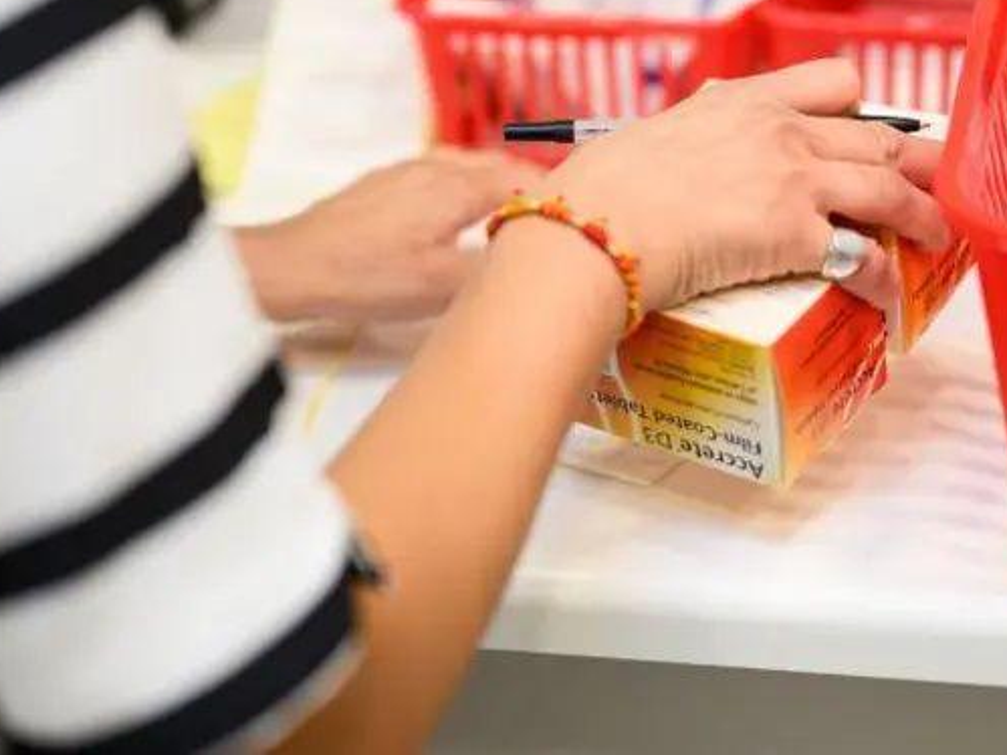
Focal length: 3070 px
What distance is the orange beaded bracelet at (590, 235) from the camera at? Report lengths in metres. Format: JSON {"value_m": 1.071}
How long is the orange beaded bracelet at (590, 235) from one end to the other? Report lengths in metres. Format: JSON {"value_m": 0.056}
